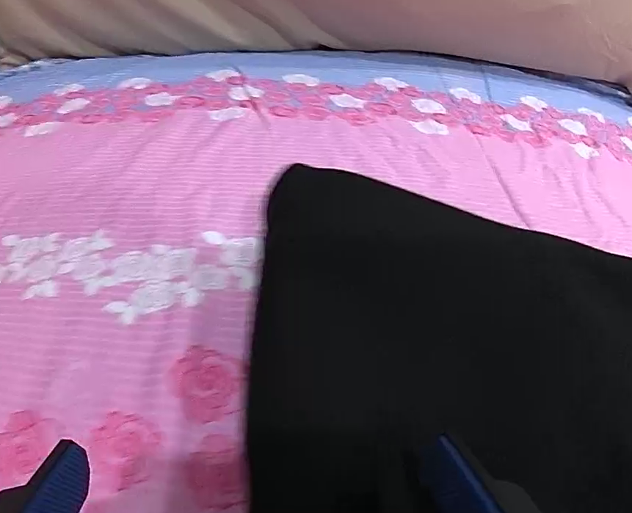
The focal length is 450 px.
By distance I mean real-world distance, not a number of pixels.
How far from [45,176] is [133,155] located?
0.077 m

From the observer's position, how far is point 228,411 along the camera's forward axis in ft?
0.601

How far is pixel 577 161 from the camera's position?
41.6cm

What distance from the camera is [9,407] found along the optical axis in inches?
6.61

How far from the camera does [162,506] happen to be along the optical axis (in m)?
0.147

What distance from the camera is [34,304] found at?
21.8cm

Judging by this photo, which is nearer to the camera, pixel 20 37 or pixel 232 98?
pixel 232 98

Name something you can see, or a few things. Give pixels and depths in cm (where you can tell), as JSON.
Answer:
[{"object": "black pants", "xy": [480, 393]}, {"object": "pink floral bedsheet", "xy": [40, 246], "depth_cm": 25.5}]

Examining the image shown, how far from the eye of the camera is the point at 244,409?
16.8 centimetres

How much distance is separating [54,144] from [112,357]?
0.890 ft

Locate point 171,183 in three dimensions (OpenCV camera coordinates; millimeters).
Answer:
(-104, -55, 315)

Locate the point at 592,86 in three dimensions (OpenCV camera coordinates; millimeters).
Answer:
(436, -273, 573)

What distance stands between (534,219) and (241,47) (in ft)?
1.373

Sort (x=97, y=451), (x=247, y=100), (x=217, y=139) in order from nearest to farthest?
(x=97, y=451) < (x=217, y=139) < (x=247, y=100)

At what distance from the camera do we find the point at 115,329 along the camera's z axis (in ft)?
0.690

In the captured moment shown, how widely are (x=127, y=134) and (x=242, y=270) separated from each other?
0.703 ft

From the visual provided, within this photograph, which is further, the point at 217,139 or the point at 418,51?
the point at 418,51

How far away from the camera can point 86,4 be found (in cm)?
46.6
